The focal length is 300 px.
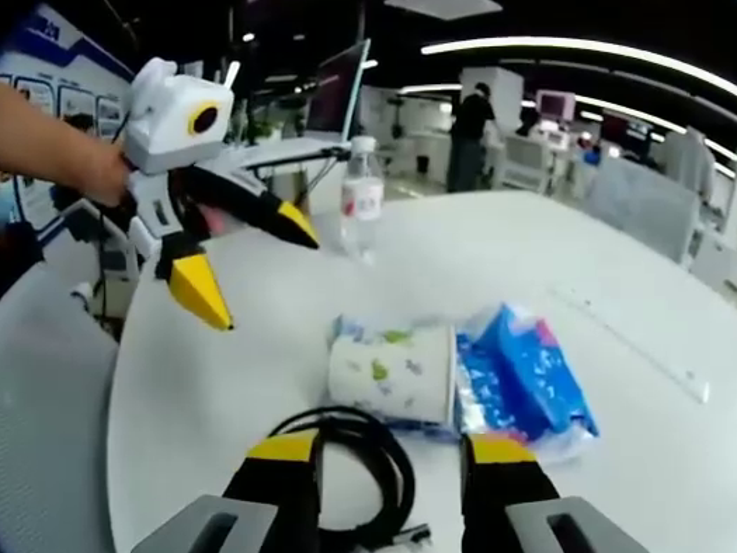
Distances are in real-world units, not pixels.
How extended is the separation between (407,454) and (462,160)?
3475 mm

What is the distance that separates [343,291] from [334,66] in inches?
24.26

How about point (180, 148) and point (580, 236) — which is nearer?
point (180, 148)

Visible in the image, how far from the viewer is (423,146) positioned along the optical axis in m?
4.409

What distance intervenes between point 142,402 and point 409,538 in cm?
26.3

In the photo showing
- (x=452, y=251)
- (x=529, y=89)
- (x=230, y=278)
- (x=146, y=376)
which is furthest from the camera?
(x=529, y=89)

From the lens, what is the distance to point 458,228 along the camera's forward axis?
0.565 meters

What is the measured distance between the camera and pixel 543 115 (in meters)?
2.535

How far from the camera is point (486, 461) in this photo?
0.074m

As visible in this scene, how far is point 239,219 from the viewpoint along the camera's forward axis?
0.241m

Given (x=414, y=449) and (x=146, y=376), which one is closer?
(x=414, y=449)

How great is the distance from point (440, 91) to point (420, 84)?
0.382 m

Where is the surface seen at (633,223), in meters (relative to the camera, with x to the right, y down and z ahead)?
(0.980, -0.230, 0.771)

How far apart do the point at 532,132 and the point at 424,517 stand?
2.777m

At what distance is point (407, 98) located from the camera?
4.565 m

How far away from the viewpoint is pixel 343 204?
41.8 cm

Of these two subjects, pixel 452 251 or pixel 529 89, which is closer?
pixel 452 251

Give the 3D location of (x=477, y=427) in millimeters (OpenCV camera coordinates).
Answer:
(79, 109, 186)

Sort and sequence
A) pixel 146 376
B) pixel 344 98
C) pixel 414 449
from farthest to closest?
pixel 344 98 → pixel 146 376 → pixel 414 449

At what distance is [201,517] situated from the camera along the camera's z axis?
46 mm

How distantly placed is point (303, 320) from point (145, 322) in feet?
0.758

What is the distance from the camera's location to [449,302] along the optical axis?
0.348m

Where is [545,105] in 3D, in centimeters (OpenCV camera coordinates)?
(189.3, -195.7, 247.4)
